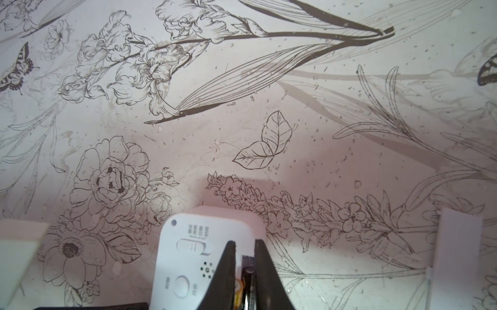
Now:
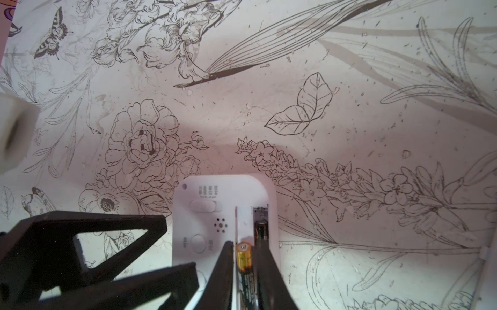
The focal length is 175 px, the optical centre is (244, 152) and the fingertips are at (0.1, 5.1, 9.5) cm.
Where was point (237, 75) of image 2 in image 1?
[206, 112]
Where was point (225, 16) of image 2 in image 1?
[193, 57]
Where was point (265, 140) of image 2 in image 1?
[234, 175]
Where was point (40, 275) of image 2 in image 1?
out of view
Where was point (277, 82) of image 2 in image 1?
[243, 119]
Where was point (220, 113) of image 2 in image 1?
[190, 148]
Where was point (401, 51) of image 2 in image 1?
[346, 93]
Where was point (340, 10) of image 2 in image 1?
[294, 56]
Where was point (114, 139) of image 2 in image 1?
[80, 177]
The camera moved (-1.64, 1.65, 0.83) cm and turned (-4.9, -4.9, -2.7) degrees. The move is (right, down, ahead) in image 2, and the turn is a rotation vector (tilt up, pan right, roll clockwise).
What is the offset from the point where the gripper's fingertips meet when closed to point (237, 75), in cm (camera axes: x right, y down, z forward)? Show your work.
In image 1: (206, 112)
Lens distortion: small, but non-square pixels can throw off triangulation
Depth by eye ≈ 18.3 cm
Right of the camera ≈ -0.7 cm
Down from the camera ≈ -7.5 cm
From the fingertips = (right, down, depth) - fingertips = (-0.7, -7.5, 18.3) - (0.1, 5.1, 9.5) = (-0.8, -12.6, 8.8) cm
Would the fingertips close on that exact spot? no
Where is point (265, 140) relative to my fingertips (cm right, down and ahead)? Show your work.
In image 1: (234, 175)
Lens distortion: small, but non-square pixels can throw off triangulation
Depth by eye ≈ 16.8 cm
Right of the camera ≈ 2.1 cm
Down from the camera ≈ -1.0 cm
From the fingertips = (right, down, depth) - fingertips = (2.1, -1.0, 16.8) - (0.1, 5.1, 9.5) = (2.0, -6.1, 7.3) cm
Would the fingertips close on that exact spot? no
